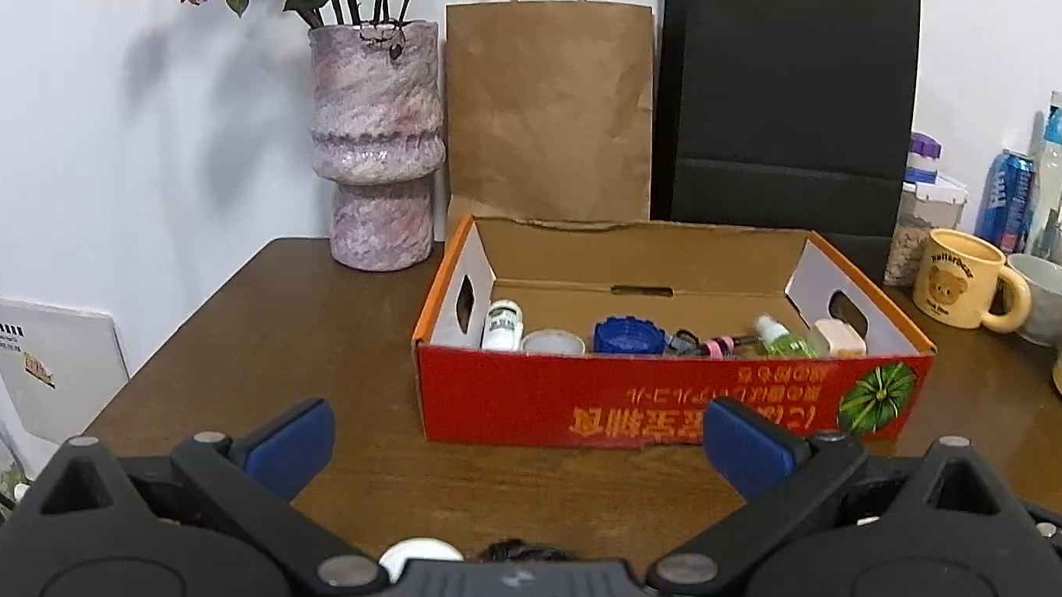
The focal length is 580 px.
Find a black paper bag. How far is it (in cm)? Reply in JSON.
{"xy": [788, 98], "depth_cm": 48.9}
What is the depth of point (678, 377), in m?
0.31
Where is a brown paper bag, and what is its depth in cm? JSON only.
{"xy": [551, 106], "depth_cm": 55.1}
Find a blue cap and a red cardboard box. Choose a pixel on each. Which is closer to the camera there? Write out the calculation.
Blue cap: pixel (629, 335), depth ≈ 42.8 cm
Red cardboard box: pixel (671, 401), depth ≈ 31.9 cm
Comparison: 31.9 < 42.8
Closer: red cardboard box
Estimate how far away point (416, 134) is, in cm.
52.9
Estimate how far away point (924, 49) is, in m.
0.56
